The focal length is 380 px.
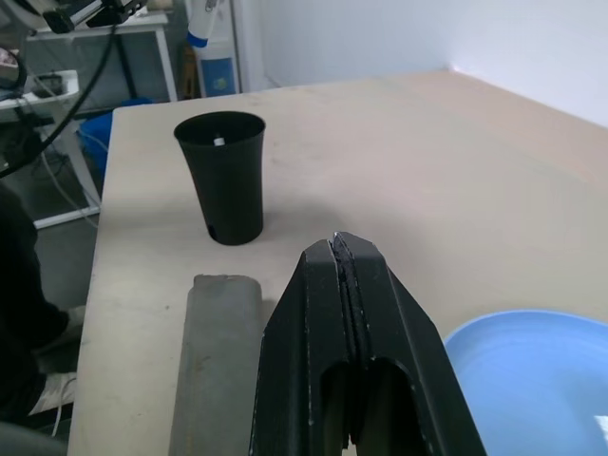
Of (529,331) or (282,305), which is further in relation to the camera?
(529,331)

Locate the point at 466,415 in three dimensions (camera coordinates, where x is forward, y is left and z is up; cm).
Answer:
(5.5, -2.5, -2.8)

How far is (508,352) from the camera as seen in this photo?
26.3 centimetres

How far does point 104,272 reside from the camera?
0.360 m

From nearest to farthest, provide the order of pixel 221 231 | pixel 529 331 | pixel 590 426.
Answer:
pixel 590 426, pixel 529 331, pixel 221 231

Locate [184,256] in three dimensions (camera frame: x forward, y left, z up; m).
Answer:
(0.375, 0.116, -0.030)

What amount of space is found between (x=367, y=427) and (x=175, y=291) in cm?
30.2

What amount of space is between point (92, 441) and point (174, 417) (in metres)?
0.065

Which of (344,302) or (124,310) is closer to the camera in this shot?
(344,302)

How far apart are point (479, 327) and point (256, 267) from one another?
0.197 m

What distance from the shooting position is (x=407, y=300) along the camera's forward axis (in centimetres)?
6.9

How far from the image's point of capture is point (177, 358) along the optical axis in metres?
0.283

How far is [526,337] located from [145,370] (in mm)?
282

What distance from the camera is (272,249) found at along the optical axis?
383mm

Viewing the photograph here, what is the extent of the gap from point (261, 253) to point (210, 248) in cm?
5.4

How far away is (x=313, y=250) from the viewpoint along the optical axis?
8.2cm

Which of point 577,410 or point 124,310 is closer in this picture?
point 577,410

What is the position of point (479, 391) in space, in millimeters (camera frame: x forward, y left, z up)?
(241, -117, -108)

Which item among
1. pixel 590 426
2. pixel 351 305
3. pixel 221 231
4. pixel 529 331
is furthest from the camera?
pixel 221 231

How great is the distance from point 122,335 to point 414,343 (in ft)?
0.976

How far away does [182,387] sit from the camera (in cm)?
22.9

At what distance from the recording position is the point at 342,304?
0.222ft

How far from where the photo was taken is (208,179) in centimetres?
33.9
